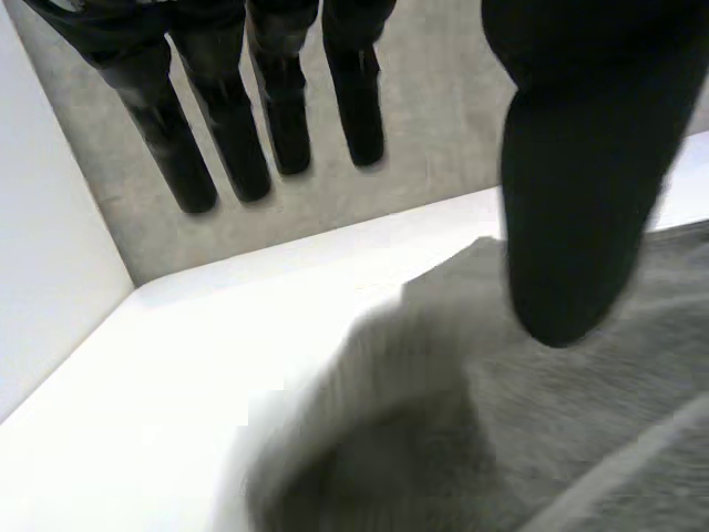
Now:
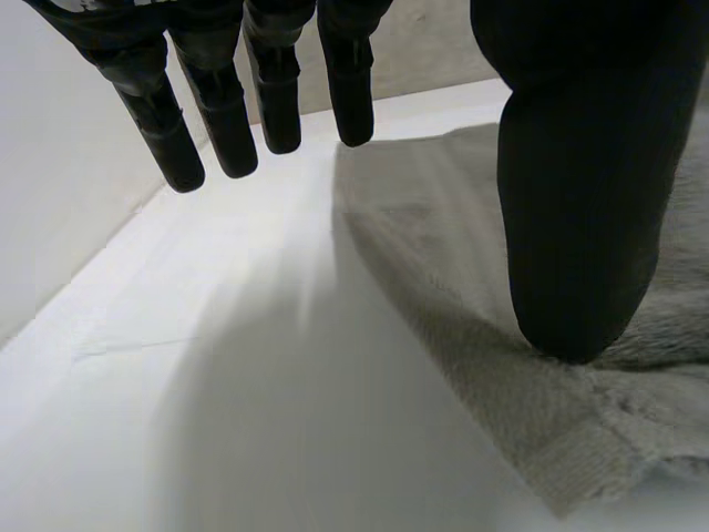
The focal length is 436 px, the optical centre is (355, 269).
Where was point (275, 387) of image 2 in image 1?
out of view
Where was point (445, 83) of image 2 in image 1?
[362, 218]
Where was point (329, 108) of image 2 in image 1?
[252, 250]
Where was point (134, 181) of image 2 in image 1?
[27, 362]
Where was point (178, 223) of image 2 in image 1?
[62, 414]
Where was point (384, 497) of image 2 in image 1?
out of view
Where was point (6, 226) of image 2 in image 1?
out of view
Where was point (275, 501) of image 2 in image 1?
out of view
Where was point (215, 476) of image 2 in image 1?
out of view
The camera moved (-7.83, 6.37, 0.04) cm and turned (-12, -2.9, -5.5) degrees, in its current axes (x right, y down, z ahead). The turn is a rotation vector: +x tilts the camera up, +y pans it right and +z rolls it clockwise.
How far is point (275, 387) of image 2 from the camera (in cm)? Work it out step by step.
Same point in image 1: out of view, so can't triangulate
Estimated depth ~ 23.9 cm
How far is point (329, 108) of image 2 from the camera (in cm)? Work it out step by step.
Same point in image 1: (252, 250)
Lens distortion: small
With the camera's turn undone = (252, 250) rotated by (12, 2.9, 5.5) degrees = (279, 148)
Parallax in x = 279 - 329 = -50 px
Pixels from centre = 279 - 355 = -76 px
Depth = (focal length * move right - pixels from centre * move ahead) / parallax = (436 * (-7.83) - (-76) * 0.04) / (-50) = (-3413.88 - (-3.04)) / (-50) = -3410.84 / (-50) = 68.2 cm
